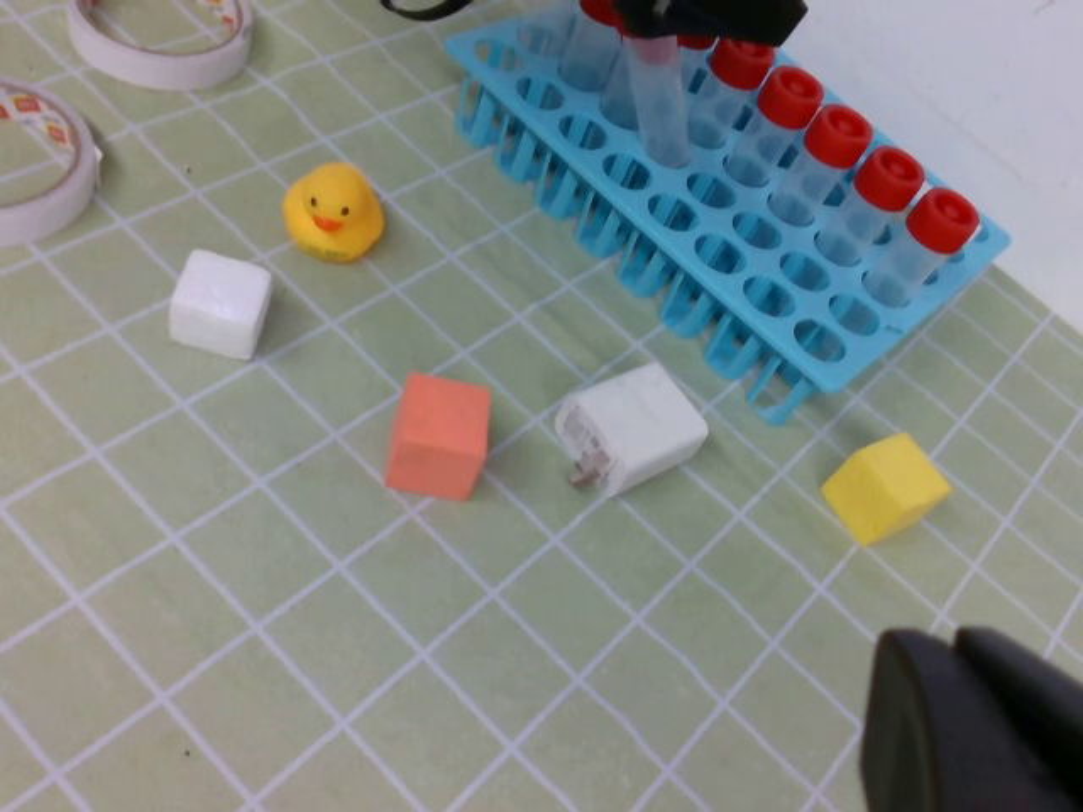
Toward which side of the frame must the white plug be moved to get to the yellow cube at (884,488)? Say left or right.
right

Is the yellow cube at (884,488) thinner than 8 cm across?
yes

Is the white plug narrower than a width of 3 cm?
no

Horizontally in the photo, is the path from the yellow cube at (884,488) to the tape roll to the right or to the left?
left

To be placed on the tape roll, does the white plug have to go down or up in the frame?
up

